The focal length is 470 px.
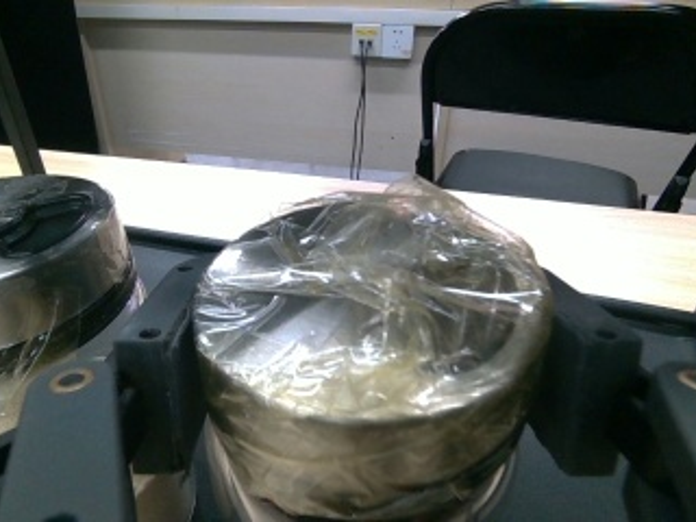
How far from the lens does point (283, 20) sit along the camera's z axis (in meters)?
1.427

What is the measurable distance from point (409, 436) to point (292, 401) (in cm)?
1.6

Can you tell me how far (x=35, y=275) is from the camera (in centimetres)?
8.3

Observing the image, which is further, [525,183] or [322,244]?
[525,183]

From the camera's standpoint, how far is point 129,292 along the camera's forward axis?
0.299ft

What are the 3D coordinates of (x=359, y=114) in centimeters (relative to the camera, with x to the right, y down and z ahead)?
(3.6, -47.2, 152.9)

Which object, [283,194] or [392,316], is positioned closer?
[392,316]

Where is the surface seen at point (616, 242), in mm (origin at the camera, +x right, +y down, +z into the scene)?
(194, -13, 357)

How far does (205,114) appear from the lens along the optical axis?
1637mm

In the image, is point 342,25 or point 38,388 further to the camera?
point 342,25

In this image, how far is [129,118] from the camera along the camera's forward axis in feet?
5.599

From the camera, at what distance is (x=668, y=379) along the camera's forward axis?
6.7cm

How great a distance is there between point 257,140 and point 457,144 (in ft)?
2.212

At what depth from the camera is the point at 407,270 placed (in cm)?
8.1

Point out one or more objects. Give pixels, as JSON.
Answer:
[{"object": "film-wrapped jar", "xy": [375, 336]}]

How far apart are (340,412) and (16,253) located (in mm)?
72

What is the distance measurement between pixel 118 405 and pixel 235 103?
5.484ft

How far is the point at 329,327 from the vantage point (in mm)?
70
